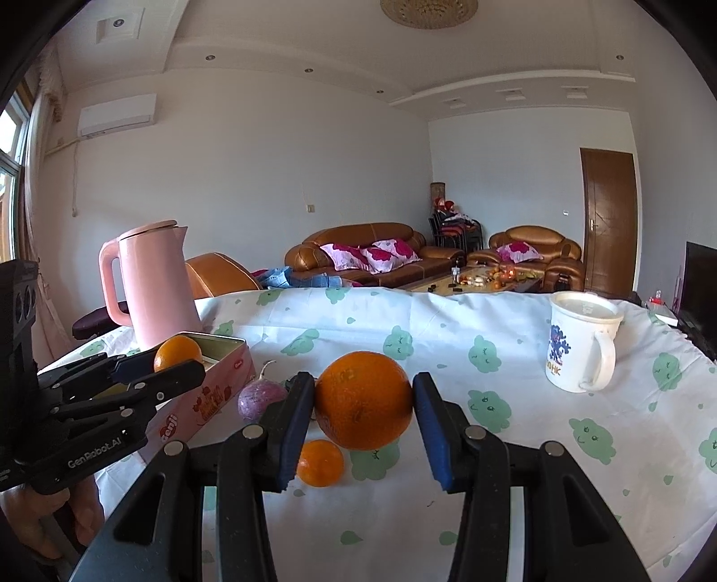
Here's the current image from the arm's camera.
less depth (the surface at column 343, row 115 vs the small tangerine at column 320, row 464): small tangerine at column 320, row 464
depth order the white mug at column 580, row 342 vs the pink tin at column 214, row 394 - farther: pink tin
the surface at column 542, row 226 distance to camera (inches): 127.1
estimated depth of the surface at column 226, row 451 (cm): 6.4
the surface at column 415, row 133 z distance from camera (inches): 151.8
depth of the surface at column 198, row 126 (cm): 186.7
